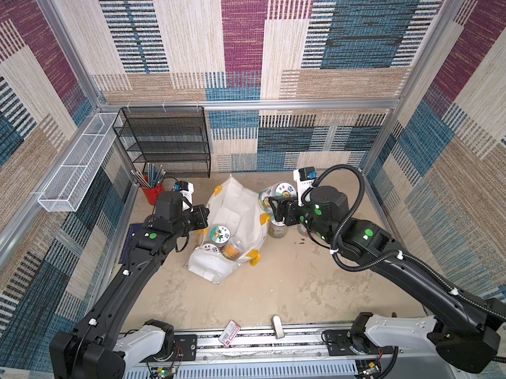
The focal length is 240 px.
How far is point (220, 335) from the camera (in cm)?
76.7
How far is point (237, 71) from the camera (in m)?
0.870
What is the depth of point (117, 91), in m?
0.919
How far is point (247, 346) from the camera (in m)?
0.765
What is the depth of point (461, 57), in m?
0.707
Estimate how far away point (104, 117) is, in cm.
94.5
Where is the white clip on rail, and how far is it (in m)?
(278, 328), 0.760 m
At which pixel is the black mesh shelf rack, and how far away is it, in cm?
(173, 141), 111.5 cm
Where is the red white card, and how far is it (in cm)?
(229, 333), 76.9 cm
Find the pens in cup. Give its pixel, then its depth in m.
(150, 179), 1.064 m
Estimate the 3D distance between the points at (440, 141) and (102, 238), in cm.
128.2
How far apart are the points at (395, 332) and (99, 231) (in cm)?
102.4
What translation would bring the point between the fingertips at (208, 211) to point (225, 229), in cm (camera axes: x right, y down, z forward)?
4.8, 8.0, 14.2
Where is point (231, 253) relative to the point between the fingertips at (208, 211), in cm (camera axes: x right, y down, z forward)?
7.0, 15.5, 7.9
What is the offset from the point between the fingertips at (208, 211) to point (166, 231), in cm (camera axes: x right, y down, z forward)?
-7.3, 3.8, -20.3
